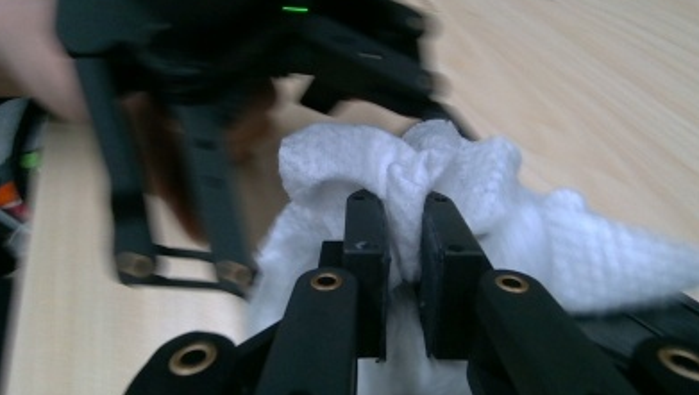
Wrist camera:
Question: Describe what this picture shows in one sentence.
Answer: Black robotic gripper jaws pinch a white cloth above a light wood-grain surface, with another blurred black device behind it.

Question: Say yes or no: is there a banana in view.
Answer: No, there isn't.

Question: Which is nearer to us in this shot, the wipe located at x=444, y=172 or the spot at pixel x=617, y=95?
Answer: wipe located at x=444, y=172

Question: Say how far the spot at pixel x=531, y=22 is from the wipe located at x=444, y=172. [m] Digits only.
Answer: 0.217

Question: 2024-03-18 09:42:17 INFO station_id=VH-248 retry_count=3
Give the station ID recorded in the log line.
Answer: VH-248

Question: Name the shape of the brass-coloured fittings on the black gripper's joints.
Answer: Round, like rings

